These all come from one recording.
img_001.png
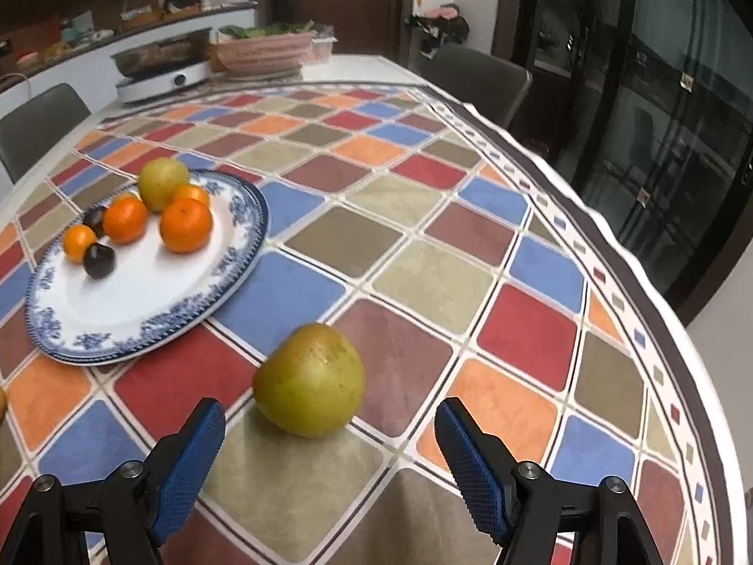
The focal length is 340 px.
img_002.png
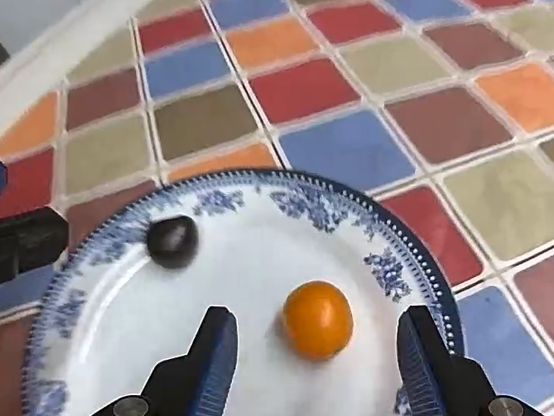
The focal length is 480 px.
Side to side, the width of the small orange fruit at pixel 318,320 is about 3.1 cm.
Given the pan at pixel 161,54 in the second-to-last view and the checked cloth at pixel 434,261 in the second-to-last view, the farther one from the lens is the pan.
